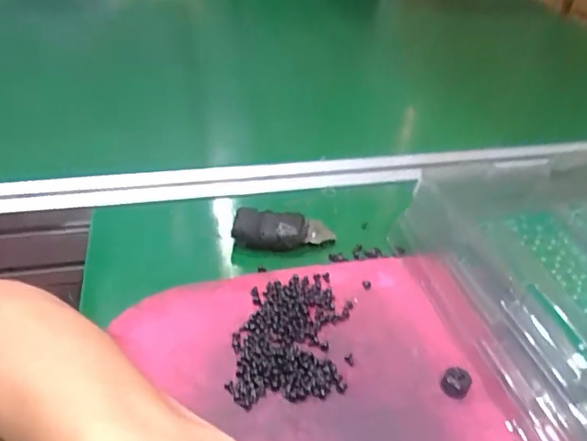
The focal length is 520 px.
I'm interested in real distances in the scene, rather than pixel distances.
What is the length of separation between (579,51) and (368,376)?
4.351ft

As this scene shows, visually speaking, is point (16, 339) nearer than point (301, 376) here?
Yes

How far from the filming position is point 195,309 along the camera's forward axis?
0.311 metres

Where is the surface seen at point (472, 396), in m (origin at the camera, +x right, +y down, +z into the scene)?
(0.095, 0.093, 0.277)

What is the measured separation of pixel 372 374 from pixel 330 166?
215mm

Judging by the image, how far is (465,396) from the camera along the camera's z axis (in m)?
0.277

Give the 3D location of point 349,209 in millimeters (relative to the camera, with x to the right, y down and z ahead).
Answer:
(43, -8, 405)

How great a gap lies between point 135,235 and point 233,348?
17.3 cm

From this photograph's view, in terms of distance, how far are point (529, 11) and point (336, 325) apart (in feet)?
3.638

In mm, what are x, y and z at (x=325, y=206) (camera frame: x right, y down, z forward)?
(25, -11, 409)

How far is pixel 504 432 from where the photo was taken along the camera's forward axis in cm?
26.2

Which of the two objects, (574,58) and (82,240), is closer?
(82,240)

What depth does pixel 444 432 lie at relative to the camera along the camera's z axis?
26.1 centimetres

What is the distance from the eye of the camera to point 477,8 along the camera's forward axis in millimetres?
1115

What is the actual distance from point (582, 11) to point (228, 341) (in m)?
1.272

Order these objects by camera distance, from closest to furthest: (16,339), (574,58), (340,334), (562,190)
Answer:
(16,339) → (340,334) → (562,190) → (574,58)

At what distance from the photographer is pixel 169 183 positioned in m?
0.430

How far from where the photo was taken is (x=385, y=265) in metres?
0.351

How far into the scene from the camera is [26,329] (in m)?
0.233

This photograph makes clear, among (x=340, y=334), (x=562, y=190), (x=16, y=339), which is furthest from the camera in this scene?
(x=562, y=190)

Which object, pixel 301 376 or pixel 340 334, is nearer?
pixel 301 376

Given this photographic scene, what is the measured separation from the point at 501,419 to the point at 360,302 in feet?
0.329

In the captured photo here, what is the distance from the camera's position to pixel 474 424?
26.6 cm
